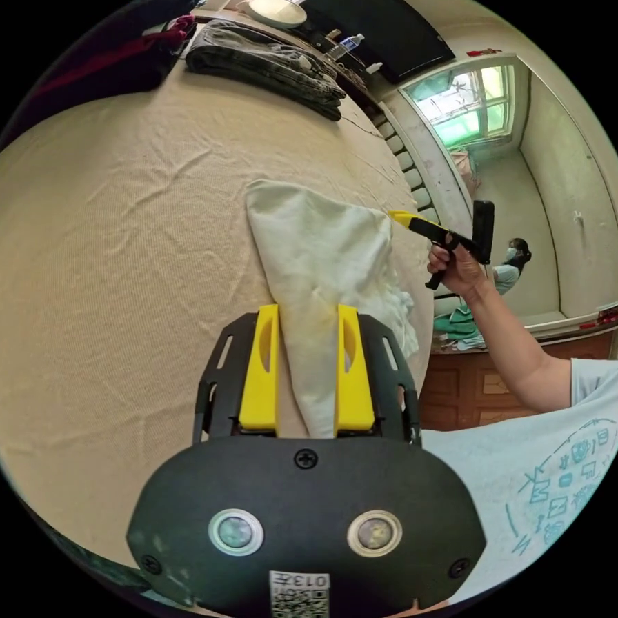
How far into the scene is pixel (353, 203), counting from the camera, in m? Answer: 0.321 meters
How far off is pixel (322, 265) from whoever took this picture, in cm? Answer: 22.8 centimeters
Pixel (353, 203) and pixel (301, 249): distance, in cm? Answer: 19.6 centimeters
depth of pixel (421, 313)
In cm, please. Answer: 48.9 centimeters
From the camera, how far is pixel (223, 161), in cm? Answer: 16.5 centimeters
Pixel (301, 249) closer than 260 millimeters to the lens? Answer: yes
